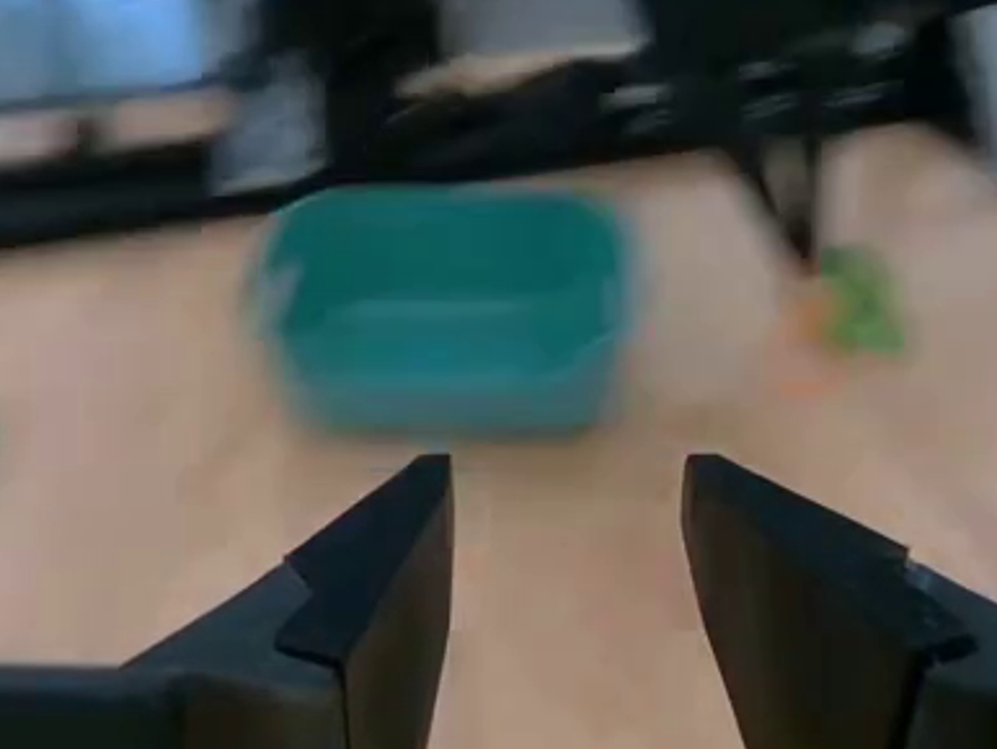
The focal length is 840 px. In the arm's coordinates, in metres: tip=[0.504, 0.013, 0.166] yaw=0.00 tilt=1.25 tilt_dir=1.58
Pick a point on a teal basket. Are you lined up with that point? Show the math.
Teal basket: pixel (442, 295)
Spot straight below the gripper: below the image
Error right in the image ≈ -0.043 m
Error up in the image ≈ 0.265 m
Image right, in the arm's axes = (cos(yaw), sin(yaw)) = (cos(0.00), sin(0.00)) = (1.000, 0.000)
Image up, in the arm's axes = (-sin(yaw), cos(yaw)) = (0.000, 1.000)
Move = error right × image right + error up × image up = -0.043 × (1.000, 0.000) + 0.265 × (0.000, 1.000) = (-0.043, 0.265) m
Target = tip + move = (0.504, 0.013) + (-0.043, 0.265) = (0.461, 0.278) m
Length of the move = √((-0.043)² + 0.265²) = 0.268 m
Lined up (within 0.02 m)? 0.268 ≥ 0.02, so no
